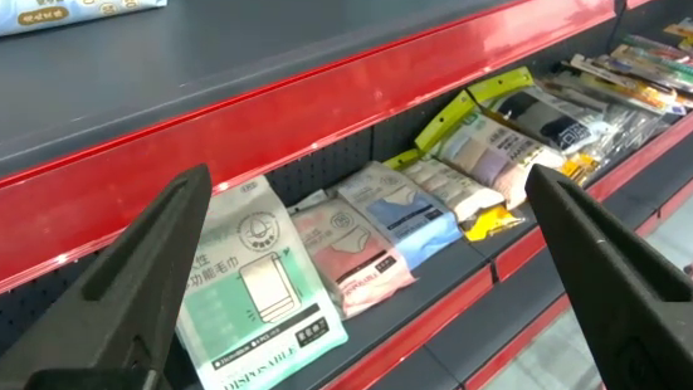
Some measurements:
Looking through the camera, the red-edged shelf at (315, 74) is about 217 mm away.
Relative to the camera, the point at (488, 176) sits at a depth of 721 mm.
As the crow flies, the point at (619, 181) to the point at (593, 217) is 857 mm.
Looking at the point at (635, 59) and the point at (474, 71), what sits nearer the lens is the point at (474, 71).
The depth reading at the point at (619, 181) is 820 mm.
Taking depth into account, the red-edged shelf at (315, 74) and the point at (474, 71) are 127 mm apart.
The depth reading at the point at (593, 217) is 107 mm.
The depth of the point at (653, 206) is 1227 mm.
